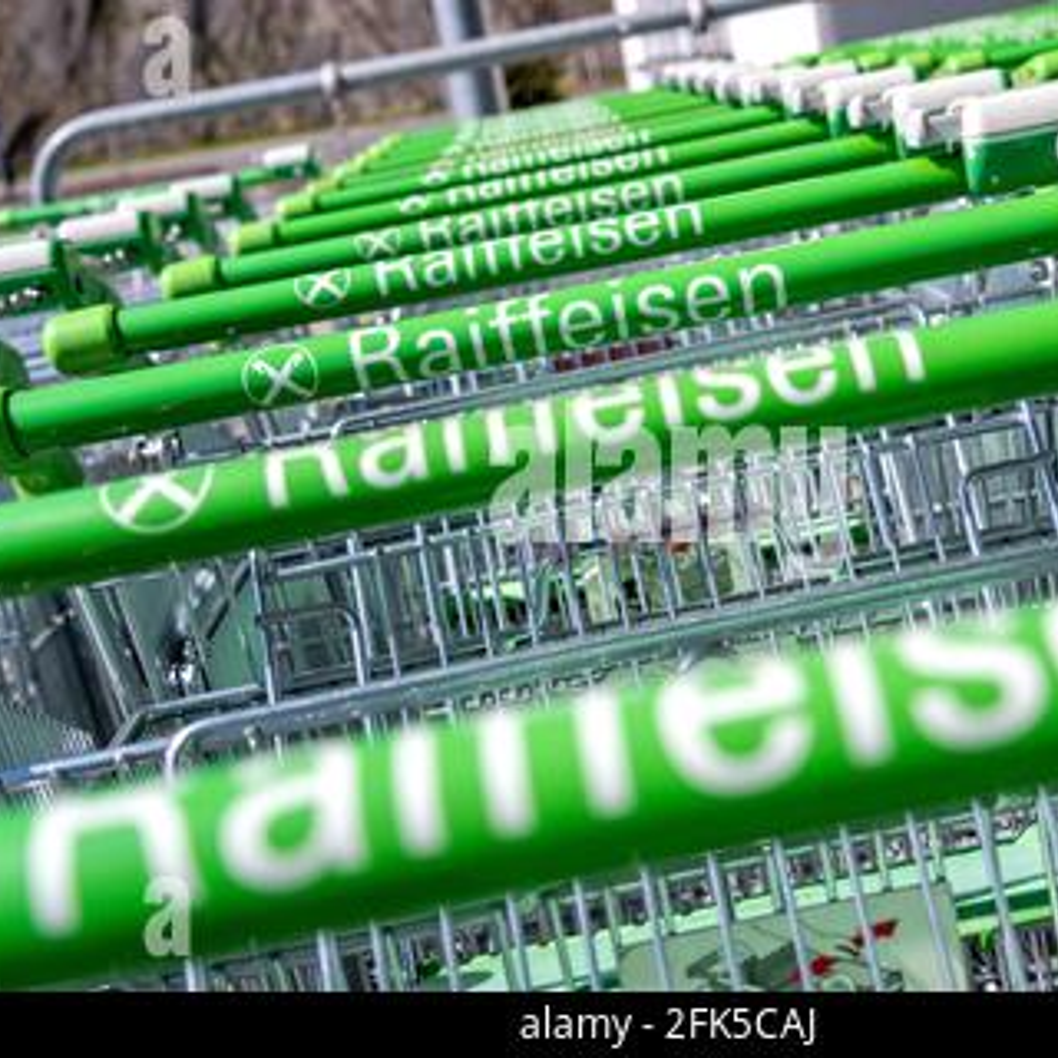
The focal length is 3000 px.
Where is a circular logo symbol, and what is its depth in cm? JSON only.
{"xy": [157, 500], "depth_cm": 87.8}
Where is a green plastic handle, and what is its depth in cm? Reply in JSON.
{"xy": [570, 322], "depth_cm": 106.4}
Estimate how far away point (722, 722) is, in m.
0.697
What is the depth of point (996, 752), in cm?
69.3
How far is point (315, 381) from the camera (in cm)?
105.8
